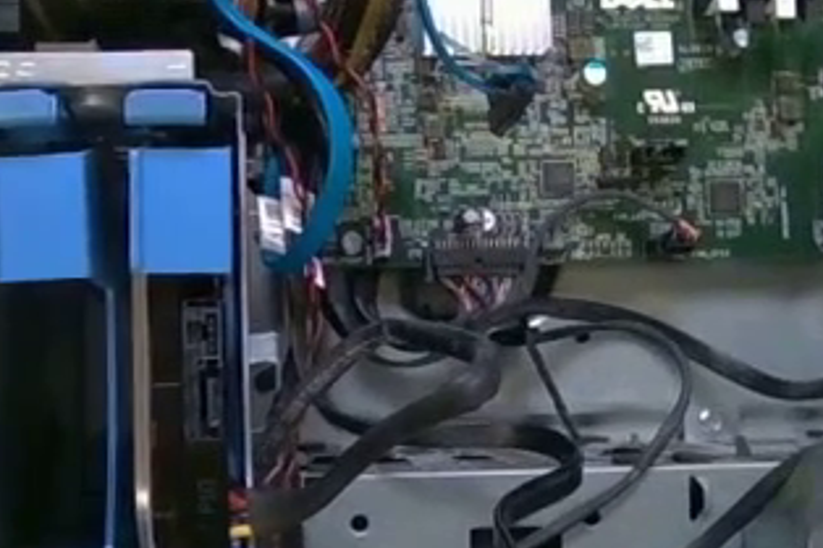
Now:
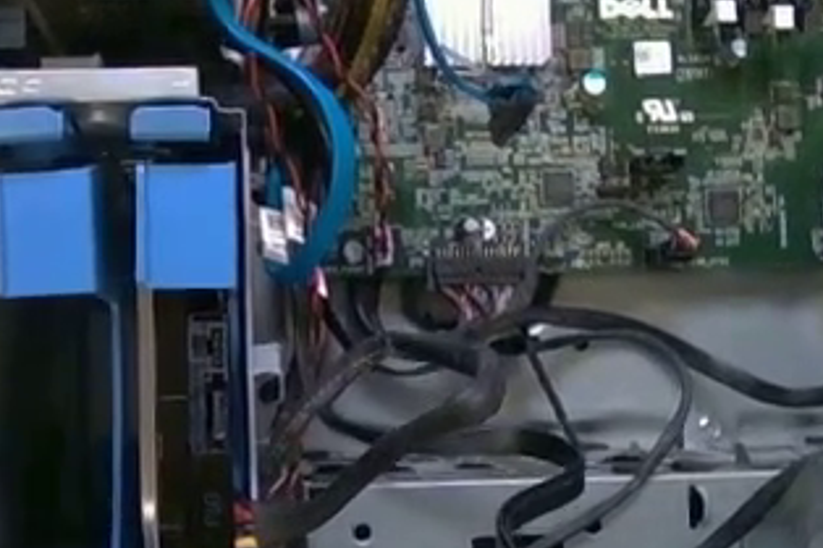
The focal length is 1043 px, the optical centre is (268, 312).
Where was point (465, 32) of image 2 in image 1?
[464, 22]
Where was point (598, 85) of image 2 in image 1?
[599, 75]
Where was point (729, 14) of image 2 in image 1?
[731, 3]
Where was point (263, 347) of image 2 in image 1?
[259, 336]
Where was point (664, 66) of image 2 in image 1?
[666, 57]
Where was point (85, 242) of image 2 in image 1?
[78, 227]
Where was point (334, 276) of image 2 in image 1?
[332, 267]
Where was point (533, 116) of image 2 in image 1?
[533, 106]
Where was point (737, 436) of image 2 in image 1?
[738, 429]
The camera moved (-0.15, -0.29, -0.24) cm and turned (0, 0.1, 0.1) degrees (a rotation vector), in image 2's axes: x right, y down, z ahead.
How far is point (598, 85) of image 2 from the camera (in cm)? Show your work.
Match in image 1: (599, 75)
Lens distortion: small
With the camera's turn undone = (599, 75) rotated by (0, -0.1, -0.1) degrees = (597, 75)
Shift in y = 75 - 85 = -10 px
Pixels from centre = 75 - 312 = -237 px
Depth = (focal length * move down - pixels from centre * move ahead) / shift = (1043 * (-0.29) - (-237) * (-0.24)) / (-10) = (-302.47 - 56.88) / (-10) = -359.35 / (-10) = 35.9 cm
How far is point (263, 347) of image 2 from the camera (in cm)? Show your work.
Match in image 1: (259, 336)
Lens distortion: small
With the camera's turn undone = (259, 336) rotated by (0, -0.1, -0.1) degrees = (257, 336)
Shift in y = 336 - 347 = -11 px
Pixels from centre = 336 - 312 = 24 px
Depth = (focal length * move down - pixels from centre * move ahead) / shift = (1043 * (-0.29) - 24 * (-0.24)) / (-11) = (-302.47 - (-5.76)) / (-11) = -296.71 / (-11) = 27.0 cm
